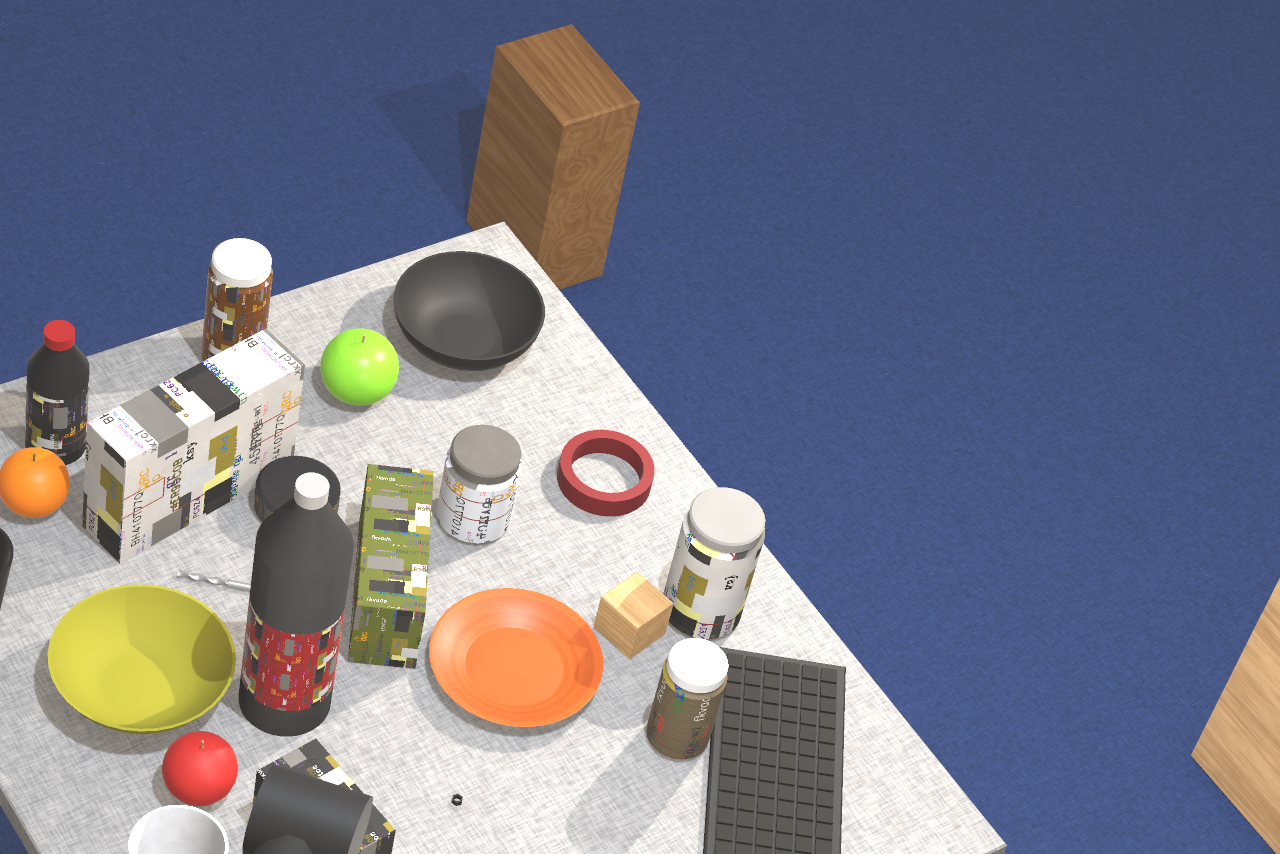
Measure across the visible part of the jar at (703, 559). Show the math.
Real size ≈ 8.0 cm
Opposite edges: (675, 551), (753, 574)
Size in pixels = √((753 - 675)² + (574 - 551)²) = 81 px
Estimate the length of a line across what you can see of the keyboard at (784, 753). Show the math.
Real size ≈ 13.1 cm
Opposite edges: (710, 750), (843, 757)
Size in pixels = √((843 - 710)² + (757 - 750)²) = 133 px
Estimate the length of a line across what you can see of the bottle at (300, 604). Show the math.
Real size ≈ 8.7 cm
Opposite edges: (249, 597), (344, 611)
Size in pixels = √((344 - 249)² + (611 - 597)²) = 96 px
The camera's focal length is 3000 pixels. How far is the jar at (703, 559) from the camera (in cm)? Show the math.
Depth = focal length · real size / size in pixels = 3000 · 8.0 / 81 = 296.3 cm
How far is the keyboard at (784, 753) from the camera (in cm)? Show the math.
Depth = focal length · real size / size in pixels = 3000 · 13.1 / 133 = 295.5 cm
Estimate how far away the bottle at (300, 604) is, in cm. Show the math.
Depth = focal length · real size / size in pixels = 3000 · 8.7 / 96 = 271.9 cm
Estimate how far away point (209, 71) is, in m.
4.749
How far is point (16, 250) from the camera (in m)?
4.414
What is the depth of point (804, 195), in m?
4.783
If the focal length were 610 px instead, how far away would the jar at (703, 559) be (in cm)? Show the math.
Depth = focal length · real size / size in pixels = 610 · 8.0 / 81 = 60.2 cm
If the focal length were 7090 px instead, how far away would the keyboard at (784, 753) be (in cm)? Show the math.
Depth = focal length · real size / size in pixels = 7090 · 13.1 / 133 = 698.3 cm
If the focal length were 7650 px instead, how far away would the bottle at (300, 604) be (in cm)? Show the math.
Depth = focal length · real size / size in pixels = 7650 · 8.7 / 96 = 693.3 cm
